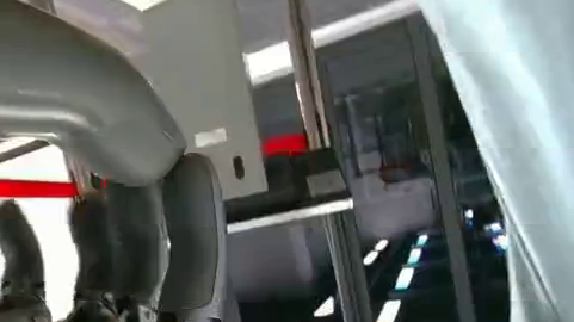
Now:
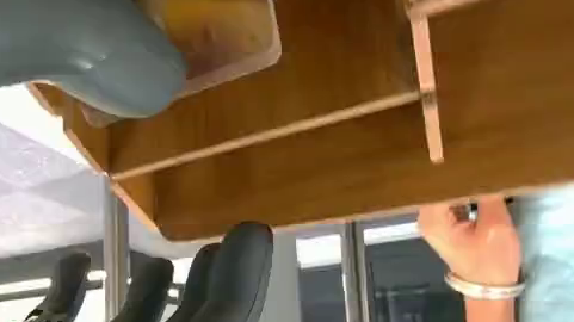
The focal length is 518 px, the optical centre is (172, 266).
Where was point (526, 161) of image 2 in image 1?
out of view
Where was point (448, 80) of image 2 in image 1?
out of view
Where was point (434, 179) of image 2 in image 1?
out of view
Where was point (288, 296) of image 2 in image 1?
[239, 91]
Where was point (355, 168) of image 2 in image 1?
out of view
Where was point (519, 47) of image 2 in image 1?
out of view
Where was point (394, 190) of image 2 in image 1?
out of view
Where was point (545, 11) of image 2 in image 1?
out of view
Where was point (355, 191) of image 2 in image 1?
out of view
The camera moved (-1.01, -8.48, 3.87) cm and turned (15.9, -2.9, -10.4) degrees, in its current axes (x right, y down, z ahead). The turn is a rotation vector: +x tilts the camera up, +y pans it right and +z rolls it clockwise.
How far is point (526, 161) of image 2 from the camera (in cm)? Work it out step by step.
In image 1: out of view, so can't triangulate
Estimated depth ~ 14.6 cm
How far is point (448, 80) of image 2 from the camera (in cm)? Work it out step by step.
In image 1: out of view, so can't triangulate
Estimated depth ~ 15.7 cm
